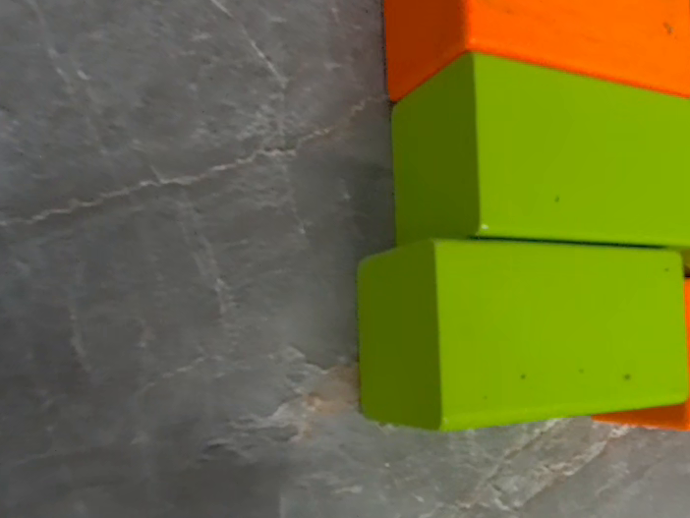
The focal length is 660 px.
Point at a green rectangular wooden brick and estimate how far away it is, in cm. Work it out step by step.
Position in the image: (527, 150)
Endpoints: (549, 240), (552, 69)
Size in pixels = √((552 − 549)² + (240 − 69)²) = 171 px
Actual size ≈ 2.9 cm
Distance from the camera = focal length × actual size ÷ size in pixels = 660 × 2.9 ÷ 171 = 11.2 cm
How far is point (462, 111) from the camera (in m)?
0.115
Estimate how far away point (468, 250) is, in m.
0.110
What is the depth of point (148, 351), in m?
0.113
